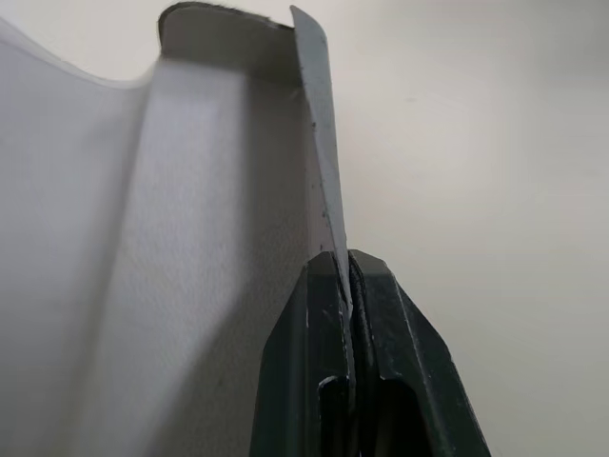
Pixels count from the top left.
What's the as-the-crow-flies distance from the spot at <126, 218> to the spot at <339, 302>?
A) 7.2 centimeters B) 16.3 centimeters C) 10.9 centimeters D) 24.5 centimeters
A
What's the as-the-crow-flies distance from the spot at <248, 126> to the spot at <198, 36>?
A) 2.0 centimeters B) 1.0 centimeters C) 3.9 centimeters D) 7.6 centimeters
C
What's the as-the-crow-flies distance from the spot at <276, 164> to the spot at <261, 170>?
0.6 centimeters
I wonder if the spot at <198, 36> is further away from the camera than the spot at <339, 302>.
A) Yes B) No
A
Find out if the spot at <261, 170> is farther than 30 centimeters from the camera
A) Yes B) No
B
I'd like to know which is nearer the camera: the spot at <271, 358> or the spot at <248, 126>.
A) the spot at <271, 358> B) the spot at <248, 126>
A
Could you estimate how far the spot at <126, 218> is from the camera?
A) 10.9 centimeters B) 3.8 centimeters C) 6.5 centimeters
A
